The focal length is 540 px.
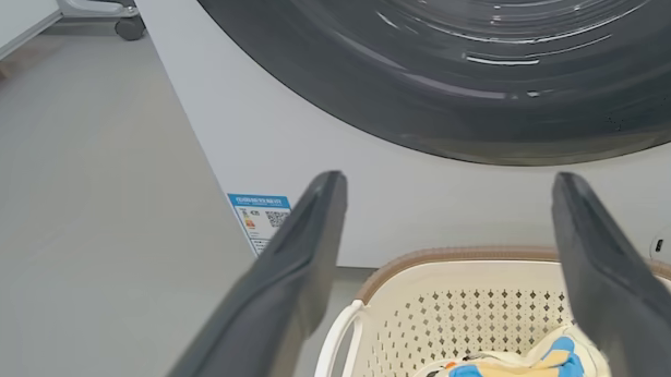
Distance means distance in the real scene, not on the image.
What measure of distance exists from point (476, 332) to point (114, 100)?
814mm

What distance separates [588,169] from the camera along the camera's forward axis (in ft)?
1.371

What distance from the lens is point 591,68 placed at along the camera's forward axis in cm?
32.8

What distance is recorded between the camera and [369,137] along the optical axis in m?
0.459

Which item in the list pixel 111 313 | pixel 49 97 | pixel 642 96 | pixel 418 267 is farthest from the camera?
pixel 49 97

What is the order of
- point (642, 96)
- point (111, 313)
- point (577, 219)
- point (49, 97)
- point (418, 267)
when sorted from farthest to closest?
1. point (49, 97)
2. point (111, 313)
3. point (418, 267)
4. point (642, 96)
5. point (577, 219)

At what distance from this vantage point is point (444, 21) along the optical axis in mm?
377

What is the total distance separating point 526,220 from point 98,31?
1.158 meters

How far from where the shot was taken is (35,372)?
0.648 meters

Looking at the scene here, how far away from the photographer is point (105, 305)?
2.269ft

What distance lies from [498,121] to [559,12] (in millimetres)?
89

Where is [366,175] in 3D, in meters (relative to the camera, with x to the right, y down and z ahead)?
(0.028, -0.011, 0.495)

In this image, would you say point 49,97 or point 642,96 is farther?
point 49,97

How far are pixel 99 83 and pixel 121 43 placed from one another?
17.2cm

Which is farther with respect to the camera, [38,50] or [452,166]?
[38,50]

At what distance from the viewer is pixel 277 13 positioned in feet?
1.224

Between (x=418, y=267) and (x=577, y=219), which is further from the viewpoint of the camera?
(x=418, y=267)

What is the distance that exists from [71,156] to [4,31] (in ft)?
1.318

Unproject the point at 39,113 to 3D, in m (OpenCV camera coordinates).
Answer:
(-0.519, -0.138, 1.063)

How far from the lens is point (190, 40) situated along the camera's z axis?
0.439 meters

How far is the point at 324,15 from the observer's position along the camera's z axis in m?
0.371

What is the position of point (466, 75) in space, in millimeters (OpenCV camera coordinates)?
(90, -78, 363)
